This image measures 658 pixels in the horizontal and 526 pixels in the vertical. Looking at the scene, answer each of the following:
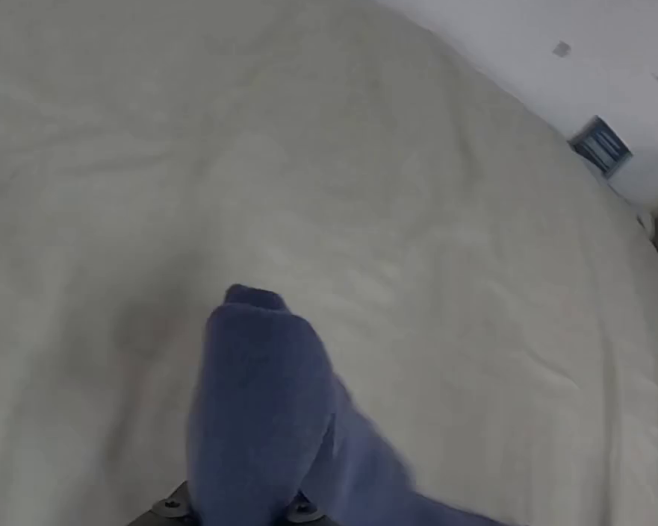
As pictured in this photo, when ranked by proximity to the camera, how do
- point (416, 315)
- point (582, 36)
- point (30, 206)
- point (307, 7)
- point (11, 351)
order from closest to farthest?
point (11, 351) → point (30, 206) → point (416, 315) → point (307, 7) → point (582, 36)

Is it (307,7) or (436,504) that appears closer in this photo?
(436,504)

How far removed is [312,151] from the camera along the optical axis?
1.277ft

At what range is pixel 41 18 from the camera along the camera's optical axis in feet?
1.02

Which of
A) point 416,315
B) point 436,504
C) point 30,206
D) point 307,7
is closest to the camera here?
point 30,206

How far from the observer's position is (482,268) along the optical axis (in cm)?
43.9

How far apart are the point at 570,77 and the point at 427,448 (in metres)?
1.09

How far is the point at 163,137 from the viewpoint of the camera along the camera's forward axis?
1.008 ft

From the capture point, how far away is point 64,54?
30.1 cm

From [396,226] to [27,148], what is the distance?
12.40 inches

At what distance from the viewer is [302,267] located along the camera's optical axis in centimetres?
31.3

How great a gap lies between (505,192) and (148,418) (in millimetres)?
541

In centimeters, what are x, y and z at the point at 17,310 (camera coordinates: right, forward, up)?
(-17.1, 19.1, -2.4)

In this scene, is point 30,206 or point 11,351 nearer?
point 11,351

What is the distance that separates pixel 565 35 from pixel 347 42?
0.69 meters

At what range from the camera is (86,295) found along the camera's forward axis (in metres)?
0.22

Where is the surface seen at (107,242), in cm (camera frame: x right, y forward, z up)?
(-13.8, 24.1, 1.5)

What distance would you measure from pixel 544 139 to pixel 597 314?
50.1cm

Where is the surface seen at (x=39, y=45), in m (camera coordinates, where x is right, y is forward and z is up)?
(-0.250, 0.293, 0.208)

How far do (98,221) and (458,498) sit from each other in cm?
32.7

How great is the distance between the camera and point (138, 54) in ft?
1.14

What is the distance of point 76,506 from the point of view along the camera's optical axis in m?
0.16

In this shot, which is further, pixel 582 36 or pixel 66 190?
pixel 582 36
